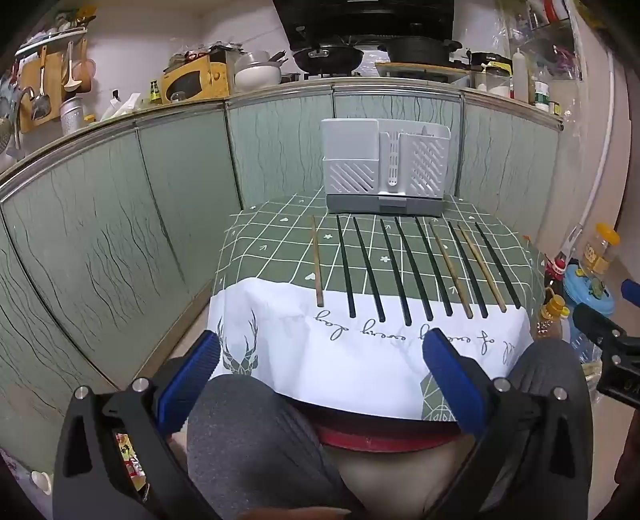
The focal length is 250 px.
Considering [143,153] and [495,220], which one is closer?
[495,220]

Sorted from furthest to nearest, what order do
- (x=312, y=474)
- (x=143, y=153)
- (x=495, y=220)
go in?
(x=143, y=153)
(x=495, y=220)
(x=312, y=474)

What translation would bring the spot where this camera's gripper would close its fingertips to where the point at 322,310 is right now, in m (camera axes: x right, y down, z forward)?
(0.003, 0.015, 0.143)

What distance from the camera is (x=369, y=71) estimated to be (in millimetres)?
1026

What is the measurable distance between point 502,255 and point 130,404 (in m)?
0.476

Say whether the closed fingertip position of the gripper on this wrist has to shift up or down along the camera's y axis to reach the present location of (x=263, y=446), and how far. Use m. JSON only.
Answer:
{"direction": "down", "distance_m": 0.129}

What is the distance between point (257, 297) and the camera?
305 mm

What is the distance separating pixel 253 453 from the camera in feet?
0.544

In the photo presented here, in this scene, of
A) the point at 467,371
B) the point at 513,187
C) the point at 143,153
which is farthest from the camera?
the point at 513,187

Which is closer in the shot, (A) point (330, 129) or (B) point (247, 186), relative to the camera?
(A) point (330, 129)

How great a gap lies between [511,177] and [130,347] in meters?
1.391

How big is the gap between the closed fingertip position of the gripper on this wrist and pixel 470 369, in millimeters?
80

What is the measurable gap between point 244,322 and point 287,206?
0.293 m

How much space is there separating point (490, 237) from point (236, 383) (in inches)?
18.77

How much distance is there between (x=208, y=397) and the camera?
21.0 centimetres

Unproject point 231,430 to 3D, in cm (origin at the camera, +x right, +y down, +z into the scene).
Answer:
(-8.2, 15.3, 18.0)

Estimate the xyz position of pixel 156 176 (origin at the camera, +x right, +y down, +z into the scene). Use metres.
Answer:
(-0.496, -0.273, 0.592)

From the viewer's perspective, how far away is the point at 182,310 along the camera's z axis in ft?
2.567

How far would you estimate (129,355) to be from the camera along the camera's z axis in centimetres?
53.9

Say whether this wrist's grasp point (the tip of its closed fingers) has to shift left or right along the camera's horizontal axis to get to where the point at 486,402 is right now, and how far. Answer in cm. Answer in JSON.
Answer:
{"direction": "right", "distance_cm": 5.4}

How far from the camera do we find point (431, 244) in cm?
37.5

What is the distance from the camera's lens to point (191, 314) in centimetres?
82.9

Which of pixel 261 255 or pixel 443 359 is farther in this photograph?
pixel 261 255

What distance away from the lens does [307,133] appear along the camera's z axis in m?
0.810

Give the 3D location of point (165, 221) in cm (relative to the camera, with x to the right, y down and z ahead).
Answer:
(-49.2, -14.1, 66.3)

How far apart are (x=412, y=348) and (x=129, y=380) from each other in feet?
2.582

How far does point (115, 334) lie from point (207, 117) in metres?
0.808
